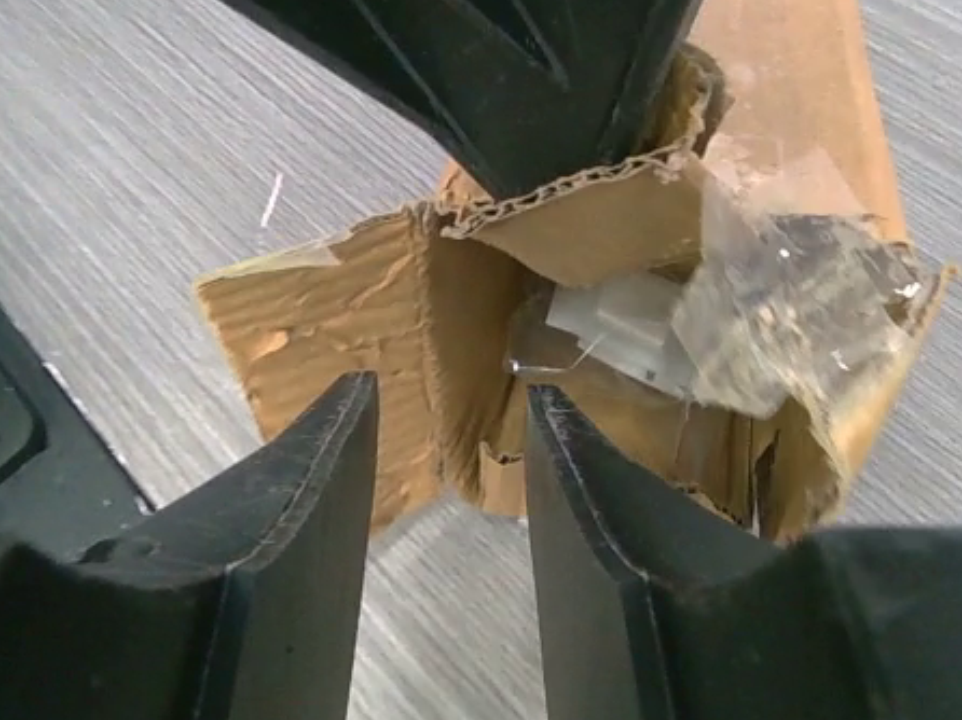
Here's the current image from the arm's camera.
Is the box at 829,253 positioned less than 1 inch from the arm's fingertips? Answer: no
